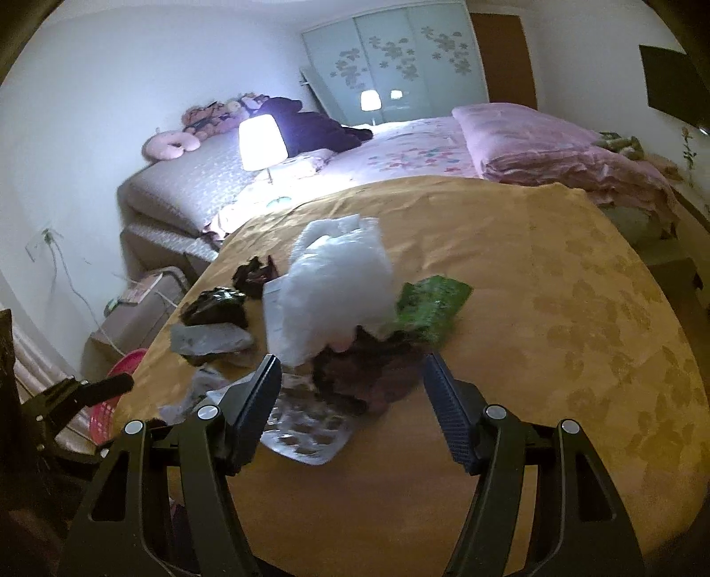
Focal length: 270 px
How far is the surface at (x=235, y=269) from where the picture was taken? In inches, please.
14.0 in
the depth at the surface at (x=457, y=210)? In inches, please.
13.0 in
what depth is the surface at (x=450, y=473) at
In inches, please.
4.9 in
